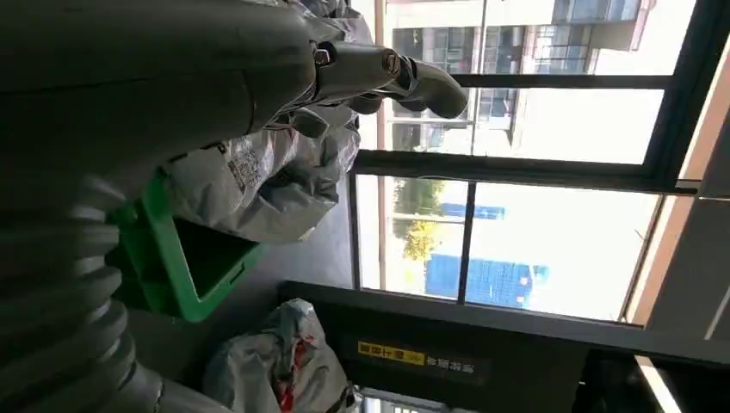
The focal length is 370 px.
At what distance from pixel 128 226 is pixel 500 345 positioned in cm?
39.9

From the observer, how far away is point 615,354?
1.304 feet

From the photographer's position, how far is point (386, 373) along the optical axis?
48.2 centimetres

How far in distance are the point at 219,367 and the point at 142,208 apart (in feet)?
0.728

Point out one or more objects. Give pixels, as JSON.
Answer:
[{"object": "crate", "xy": [171, 258]}]

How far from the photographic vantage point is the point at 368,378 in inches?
19.36

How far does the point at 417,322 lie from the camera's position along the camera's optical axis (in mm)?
449

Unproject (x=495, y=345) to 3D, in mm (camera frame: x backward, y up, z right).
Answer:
(-431, -161, 146)

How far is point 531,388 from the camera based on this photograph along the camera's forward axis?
437 millimetres

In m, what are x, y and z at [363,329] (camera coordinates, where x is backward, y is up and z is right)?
(-0.471, -0.155, -0.010)

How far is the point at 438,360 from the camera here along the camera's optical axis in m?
0.456

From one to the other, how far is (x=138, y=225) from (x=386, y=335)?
0.354 metres

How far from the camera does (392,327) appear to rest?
45.9 centimetres

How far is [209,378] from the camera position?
33.4 centimetres
